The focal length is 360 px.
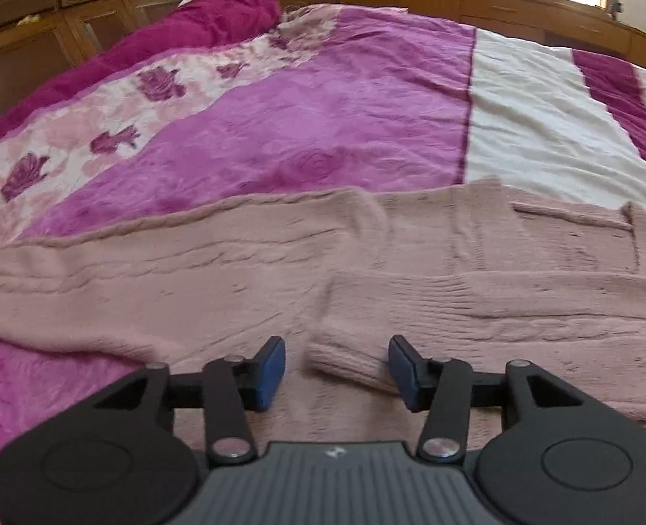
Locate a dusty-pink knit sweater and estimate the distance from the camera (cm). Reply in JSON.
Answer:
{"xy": [476, 269], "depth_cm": 21.7}

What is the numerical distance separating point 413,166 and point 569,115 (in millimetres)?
377

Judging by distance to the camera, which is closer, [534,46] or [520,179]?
[520,179]

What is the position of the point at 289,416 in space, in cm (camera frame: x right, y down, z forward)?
(-1.5, 6.9, 15.0)

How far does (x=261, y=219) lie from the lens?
10.52 inches

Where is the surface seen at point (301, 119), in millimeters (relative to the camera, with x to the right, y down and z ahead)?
(-29, -184, 436)

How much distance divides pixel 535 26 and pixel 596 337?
2.251 metres

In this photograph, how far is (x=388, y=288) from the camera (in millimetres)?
210

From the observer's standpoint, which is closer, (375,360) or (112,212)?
(375,360)

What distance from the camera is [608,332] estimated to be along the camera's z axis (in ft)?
0.532

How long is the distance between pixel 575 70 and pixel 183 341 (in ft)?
3.147

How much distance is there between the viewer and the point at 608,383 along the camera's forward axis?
138mm

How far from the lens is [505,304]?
19.2 cm

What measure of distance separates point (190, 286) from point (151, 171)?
0.737 feet

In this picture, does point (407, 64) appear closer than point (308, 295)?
No

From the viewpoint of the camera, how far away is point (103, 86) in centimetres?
54.1

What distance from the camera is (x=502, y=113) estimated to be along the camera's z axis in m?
0.440

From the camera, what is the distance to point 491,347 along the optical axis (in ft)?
0.560

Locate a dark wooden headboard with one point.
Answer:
(66, 13)
